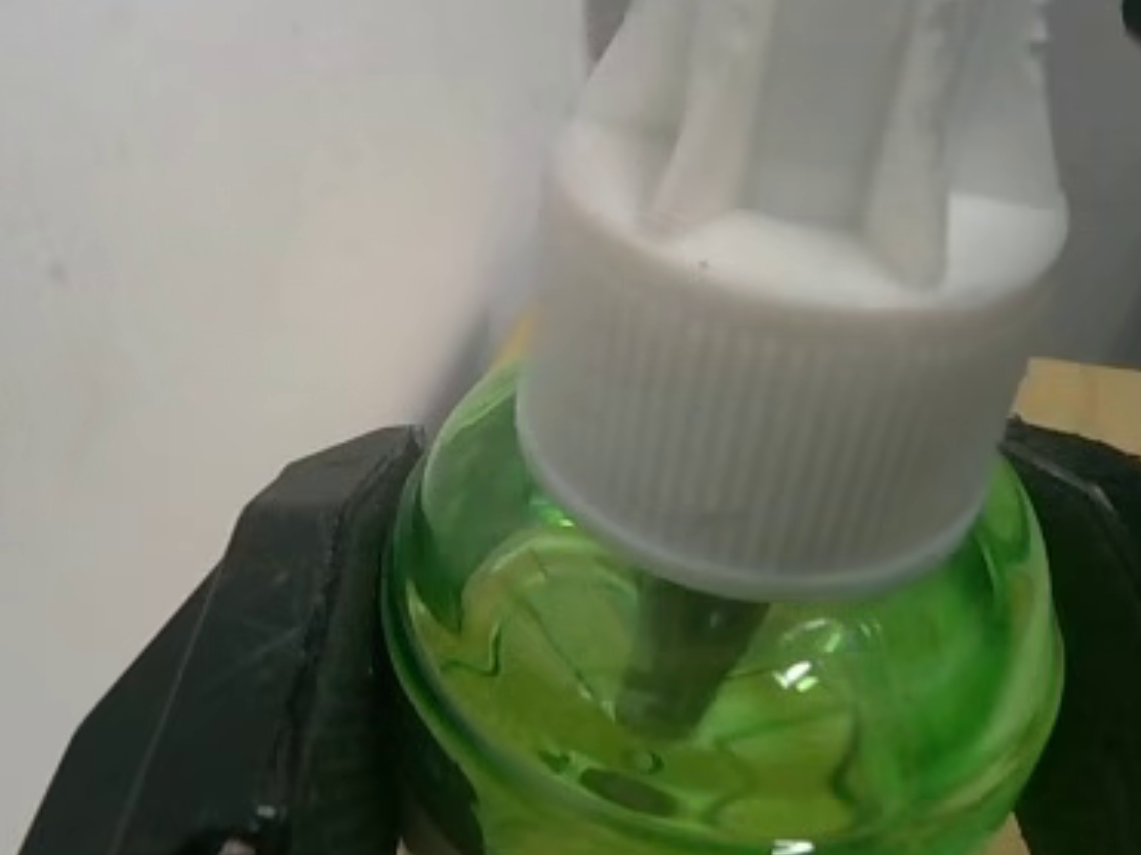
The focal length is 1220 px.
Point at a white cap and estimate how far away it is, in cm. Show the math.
Position in the image: (804, 232)
Opposite edges: (607, 49), (1057, 184)
Size in the image = sqrt((1057 - 607)^2 + (184 - 49)^2) = 470 px
Actual size ≈ 2.3 cm
Distance from the camera = focal length * actual size / size in the image = 1220 * 2.3 / 470 = 6.0 cm
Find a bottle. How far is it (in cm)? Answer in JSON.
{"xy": [721, 625], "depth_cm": 6.5}
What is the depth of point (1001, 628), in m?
0.07
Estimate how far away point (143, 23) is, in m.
0.29
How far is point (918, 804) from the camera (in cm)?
6.6
